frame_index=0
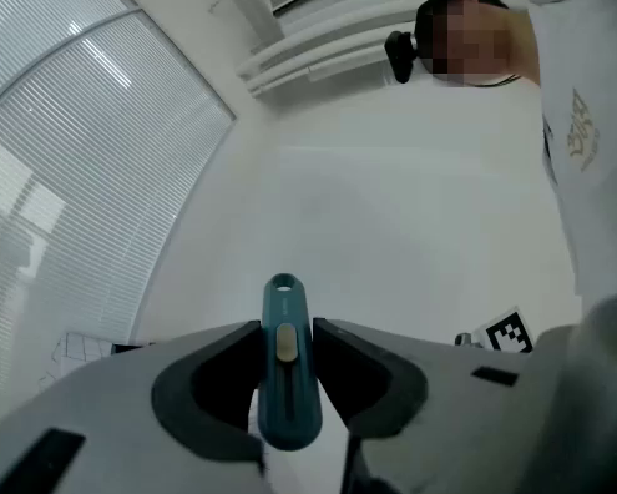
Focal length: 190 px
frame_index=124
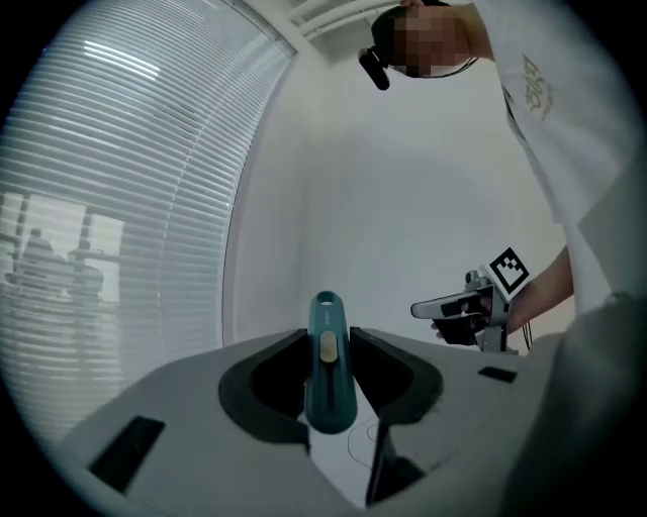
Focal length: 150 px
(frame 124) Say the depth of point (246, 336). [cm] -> 38 cm
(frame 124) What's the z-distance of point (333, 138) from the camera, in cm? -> 61 cm
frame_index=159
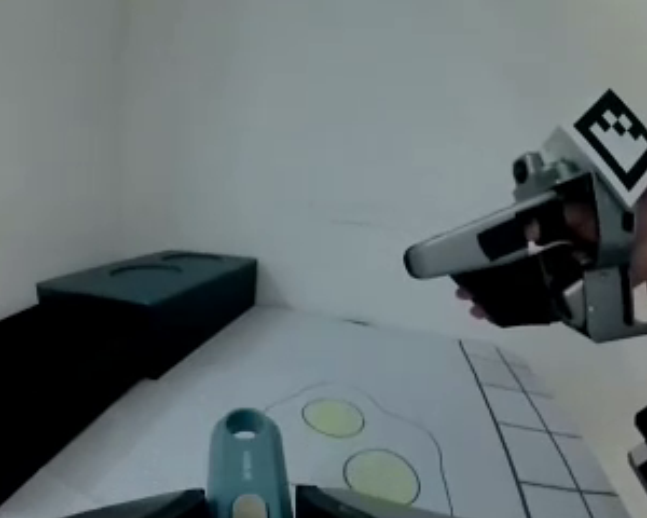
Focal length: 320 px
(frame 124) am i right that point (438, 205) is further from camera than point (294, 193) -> No
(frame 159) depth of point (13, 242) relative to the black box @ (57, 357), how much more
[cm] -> 5 cm
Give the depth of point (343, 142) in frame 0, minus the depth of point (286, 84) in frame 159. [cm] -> 59 cm
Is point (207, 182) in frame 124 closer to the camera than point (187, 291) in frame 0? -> Yes
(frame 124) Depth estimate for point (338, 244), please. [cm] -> 53 cm
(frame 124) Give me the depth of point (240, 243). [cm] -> 38 cm
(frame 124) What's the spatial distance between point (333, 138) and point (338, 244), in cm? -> 52 cm
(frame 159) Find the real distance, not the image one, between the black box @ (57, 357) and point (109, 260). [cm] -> 25 cm
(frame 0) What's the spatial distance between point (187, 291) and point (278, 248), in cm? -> 57 cm
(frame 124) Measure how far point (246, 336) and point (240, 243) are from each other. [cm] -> 27 cm
